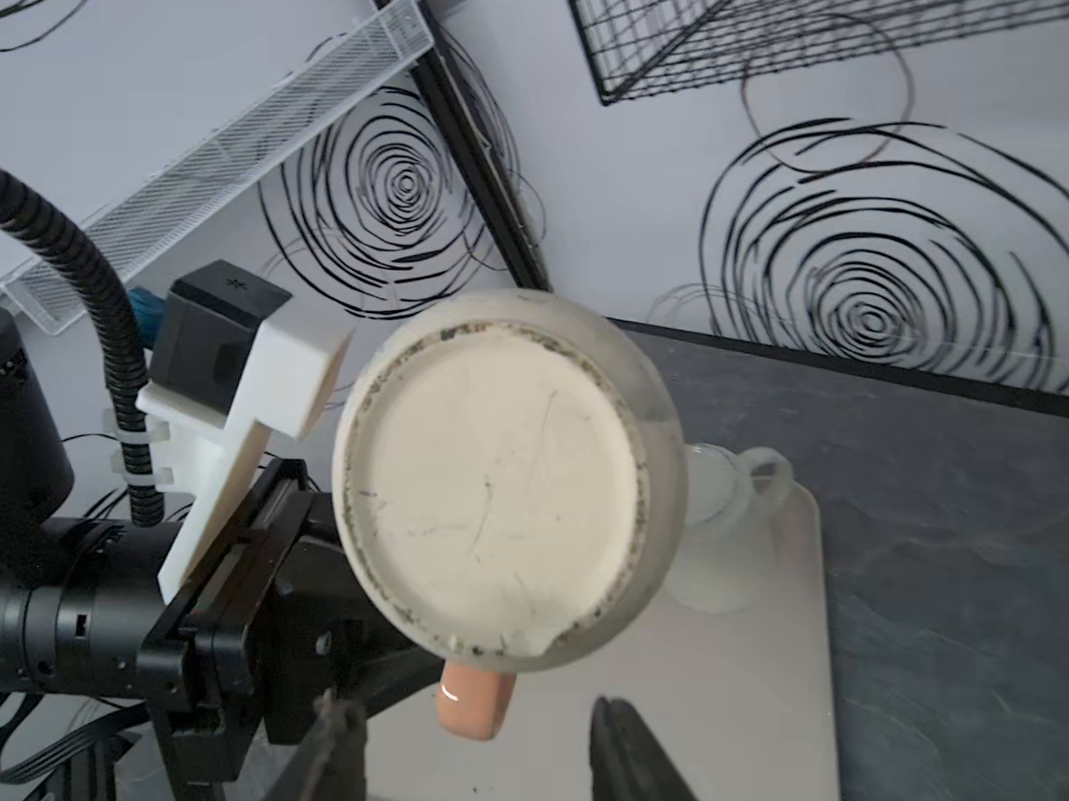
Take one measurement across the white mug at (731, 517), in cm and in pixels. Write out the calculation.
Physical size ≈ 10.8 cm
Endpoints: (715, 614), (742, 452)
Size in the image = sqrt((742 - 715)^2 + (614 - 452)^2) = 164 px
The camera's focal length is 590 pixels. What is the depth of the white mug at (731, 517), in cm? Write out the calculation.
Depth = focal length * physical size / size in the image = 590 * 10.8 / 164 = 38.9 cm
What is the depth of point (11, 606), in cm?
19.0
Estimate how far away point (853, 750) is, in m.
0.329
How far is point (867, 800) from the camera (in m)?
0.310
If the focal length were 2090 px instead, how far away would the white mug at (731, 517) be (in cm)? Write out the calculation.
Depth = focal length * physical size / size in the image = 2090 * 10.8 / 164 = 137.6 cm
